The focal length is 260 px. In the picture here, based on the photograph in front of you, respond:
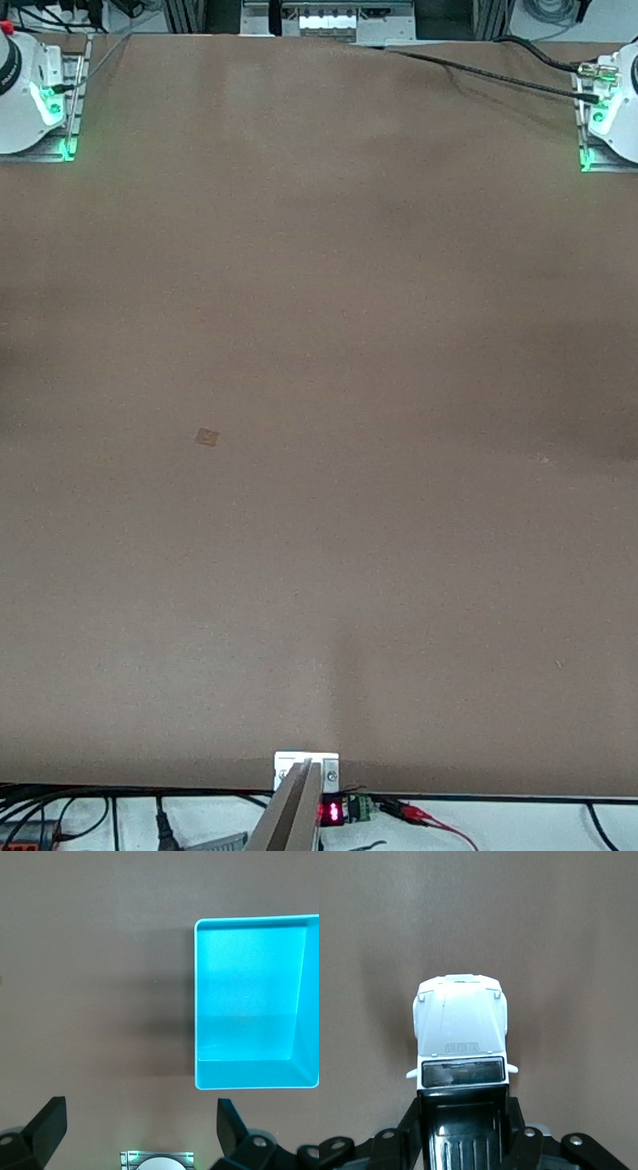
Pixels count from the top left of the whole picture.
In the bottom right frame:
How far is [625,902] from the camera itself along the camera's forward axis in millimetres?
157

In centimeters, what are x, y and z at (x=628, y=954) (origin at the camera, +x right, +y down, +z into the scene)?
(9.6, -3.6, 16.2)

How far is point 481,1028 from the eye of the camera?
12.6cm

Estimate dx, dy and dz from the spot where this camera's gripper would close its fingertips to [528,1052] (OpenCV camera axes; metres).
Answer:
(0.040, -0.037, 0.002)

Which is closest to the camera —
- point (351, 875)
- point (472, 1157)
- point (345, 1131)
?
point (472, 1157)

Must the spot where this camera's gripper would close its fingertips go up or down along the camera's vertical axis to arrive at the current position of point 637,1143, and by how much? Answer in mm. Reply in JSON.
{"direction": "down", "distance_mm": 33}

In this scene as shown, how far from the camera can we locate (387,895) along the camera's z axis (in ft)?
0.479

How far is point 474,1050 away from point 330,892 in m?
0.118

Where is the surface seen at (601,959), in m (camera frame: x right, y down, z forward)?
(0.078, -0.032, 0.161)

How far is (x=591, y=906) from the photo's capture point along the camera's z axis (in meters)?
0.156

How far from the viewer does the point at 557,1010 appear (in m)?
0.163

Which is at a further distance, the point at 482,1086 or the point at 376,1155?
the point at 482,1086

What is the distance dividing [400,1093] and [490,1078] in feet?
0.234

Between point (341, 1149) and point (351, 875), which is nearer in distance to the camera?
point (341, 1149)

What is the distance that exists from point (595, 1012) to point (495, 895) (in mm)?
97

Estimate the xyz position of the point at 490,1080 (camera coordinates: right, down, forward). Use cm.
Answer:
(0.6, 3.3, 12.2)

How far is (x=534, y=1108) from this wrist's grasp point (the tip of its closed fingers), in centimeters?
4.6

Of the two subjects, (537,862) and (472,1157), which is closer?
(472,1157)

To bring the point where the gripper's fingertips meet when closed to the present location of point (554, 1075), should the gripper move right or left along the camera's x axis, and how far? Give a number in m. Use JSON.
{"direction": "right", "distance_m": 0.058}

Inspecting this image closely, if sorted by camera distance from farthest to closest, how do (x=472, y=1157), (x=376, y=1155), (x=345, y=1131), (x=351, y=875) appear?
(x=345, y=1131) > (x=351, y=875) > (x=472, y=1157) > (x=376, y=1155)

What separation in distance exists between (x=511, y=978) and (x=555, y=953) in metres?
0.032

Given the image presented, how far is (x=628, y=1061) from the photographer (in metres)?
0.173

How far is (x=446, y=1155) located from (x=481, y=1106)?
27 millimetres

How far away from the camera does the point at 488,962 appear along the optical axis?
0.156m

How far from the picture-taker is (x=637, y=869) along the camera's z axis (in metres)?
0.155

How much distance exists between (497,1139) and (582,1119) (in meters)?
0.087

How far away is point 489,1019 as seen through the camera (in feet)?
0.416
